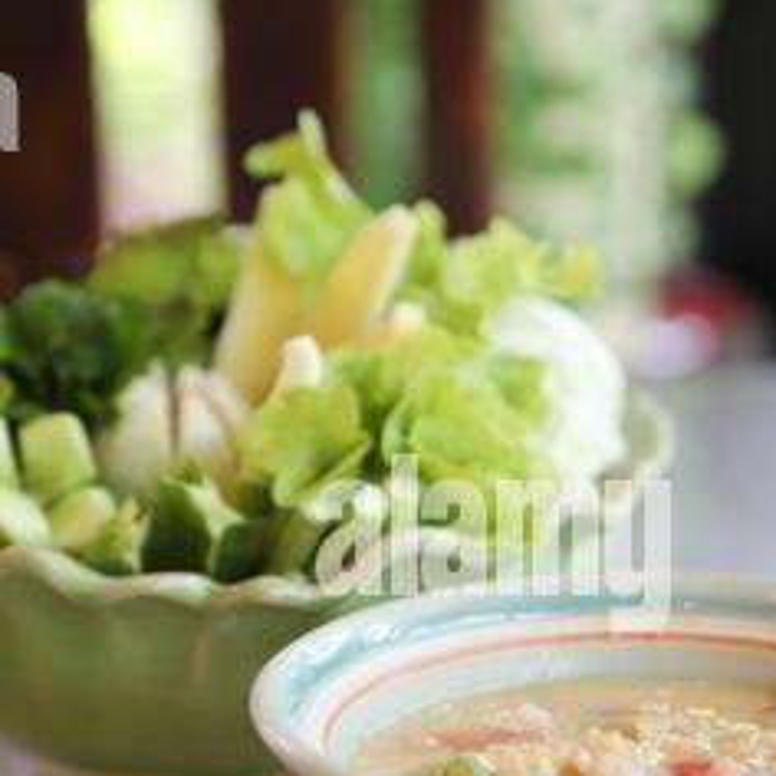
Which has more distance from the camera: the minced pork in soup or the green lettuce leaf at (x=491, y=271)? It's the green lettuce leaf.
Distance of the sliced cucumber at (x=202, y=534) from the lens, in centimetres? 63.9 cm, roughly.
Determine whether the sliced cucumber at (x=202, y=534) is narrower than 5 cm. Yes
